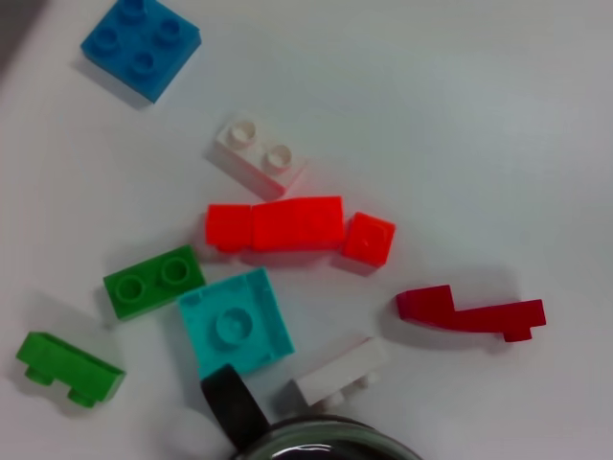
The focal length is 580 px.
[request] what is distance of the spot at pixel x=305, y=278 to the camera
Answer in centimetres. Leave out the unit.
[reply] 21.1
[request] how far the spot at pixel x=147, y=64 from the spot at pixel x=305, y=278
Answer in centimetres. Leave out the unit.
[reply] 9.6
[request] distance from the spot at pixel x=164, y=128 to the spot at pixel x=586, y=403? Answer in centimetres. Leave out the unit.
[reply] 18.3
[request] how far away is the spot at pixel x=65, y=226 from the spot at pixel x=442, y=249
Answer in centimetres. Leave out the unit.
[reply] 13.7
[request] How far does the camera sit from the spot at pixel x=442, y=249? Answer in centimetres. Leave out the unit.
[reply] 21.8
